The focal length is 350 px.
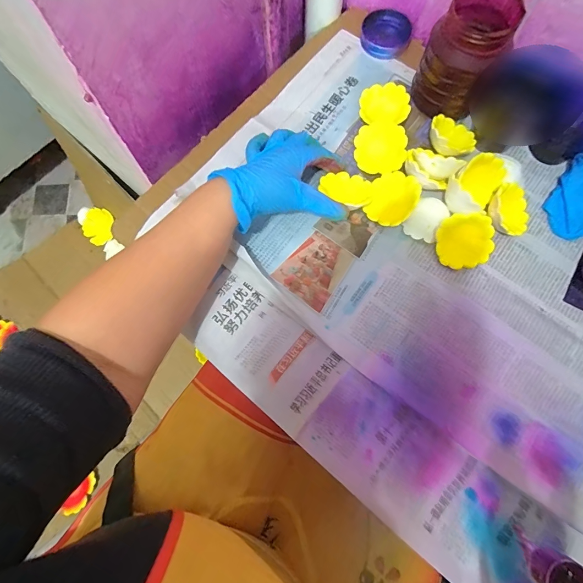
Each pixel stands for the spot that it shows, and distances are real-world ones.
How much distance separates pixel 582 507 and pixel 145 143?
0.608 metres

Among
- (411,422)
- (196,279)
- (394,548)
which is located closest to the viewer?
(196,279)

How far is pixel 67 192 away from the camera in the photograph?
100.7 centimetres

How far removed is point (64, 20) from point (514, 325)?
1.641ft

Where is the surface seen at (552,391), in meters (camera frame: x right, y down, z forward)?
(0.259, 0.099, 0.343)

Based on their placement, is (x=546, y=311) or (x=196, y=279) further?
(x=546, y=311)

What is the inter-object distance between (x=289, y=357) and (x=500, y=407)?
212mm

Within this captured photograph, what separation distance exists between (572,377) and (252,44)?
0.550m

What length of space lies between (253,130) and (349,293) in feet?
0.766

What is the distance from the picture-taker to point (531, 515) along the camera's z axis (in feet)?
1.046

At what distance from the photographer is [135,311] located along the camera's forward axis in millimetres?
271

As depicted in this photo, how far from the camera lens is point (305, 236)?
0.388 metres

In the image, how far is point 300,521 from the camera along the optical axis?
0.434 meters

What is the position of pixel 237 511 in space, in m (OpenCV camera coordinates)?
(-0.062, 0.257, 0.403)

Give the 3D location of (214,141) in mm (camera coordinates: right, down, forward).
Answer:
(-96, -186, 429)

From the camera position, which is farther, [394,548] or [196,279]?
[394,548]

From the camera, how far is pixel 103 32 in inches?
12.60

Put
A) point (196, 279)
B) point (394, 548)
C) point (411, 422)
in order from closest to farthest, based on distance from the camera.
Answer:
point (196, 279) < point (411, 422) < point (394, 548)

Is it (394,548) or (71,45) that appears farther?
(394,548)

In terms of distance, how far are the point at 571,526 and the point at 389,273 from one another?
0.916ft

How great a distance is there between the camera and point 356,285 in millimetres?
371

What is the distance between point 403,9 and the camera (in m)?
0.450

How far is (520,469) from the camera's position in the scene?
32.6 cm
